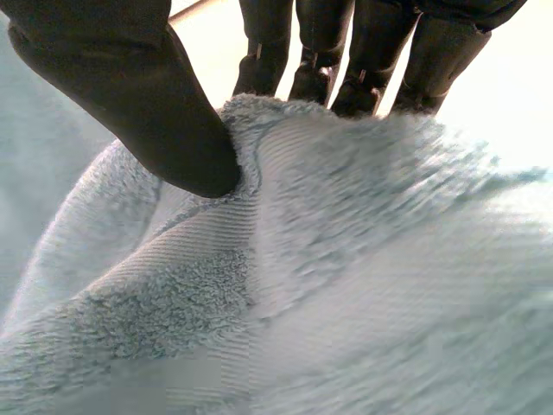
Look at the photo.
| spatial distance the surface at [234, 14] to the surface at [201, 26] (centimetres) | 8.8 |
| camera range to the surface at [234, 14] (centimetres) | 84.9 |
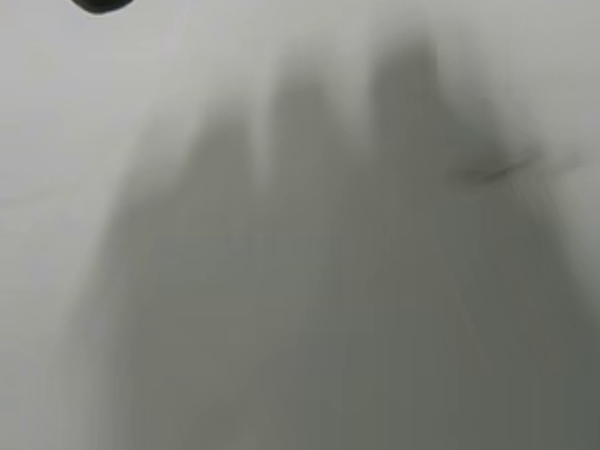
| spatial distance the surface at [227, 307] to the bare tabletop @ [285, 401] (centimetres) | 3.0 |
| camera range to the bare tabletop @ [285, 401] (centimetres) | 16.5 |
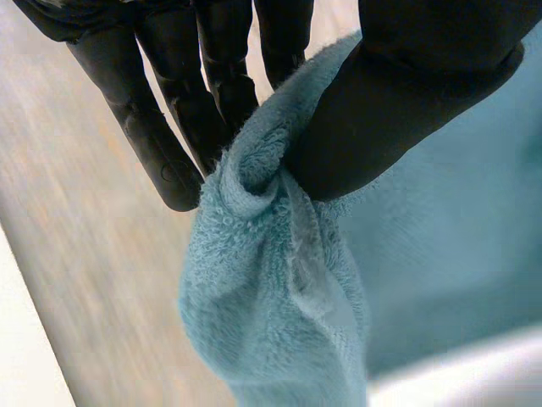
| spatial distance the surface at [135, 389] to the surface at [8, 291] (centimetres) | 25.3 |
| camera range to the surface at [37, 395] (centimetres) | 46.4 |
